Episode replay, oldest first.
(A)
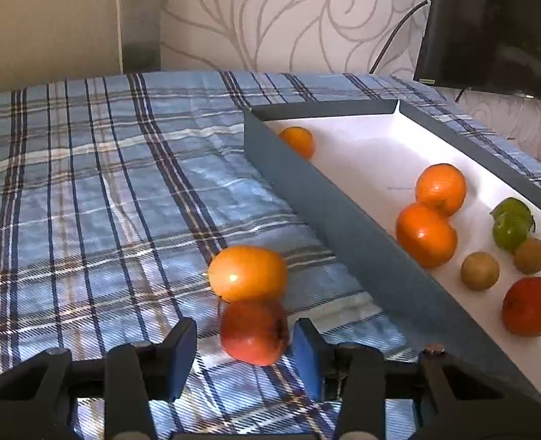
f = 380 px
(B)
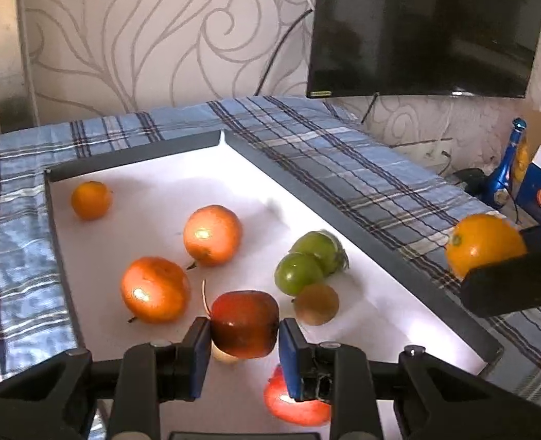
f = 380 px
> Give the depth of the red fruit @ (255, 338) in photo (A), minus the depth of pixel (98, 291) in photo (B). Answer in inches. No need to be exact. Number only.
-3
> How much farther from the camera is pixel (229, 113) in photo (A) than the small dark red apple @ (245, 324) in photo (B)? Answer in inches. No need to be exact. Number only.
9
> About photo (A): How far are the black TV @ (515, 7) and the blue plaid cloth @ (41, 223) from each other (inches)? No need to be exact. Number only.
37
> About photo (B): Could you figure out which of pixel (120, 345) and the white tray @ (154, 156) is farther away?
white tray @ (154, 156)
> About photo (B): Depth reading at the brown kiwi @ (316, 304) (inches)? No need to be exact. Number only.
8
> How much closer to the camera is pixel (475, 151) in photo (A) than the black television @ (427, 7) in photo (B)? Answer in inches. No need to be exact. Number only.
15
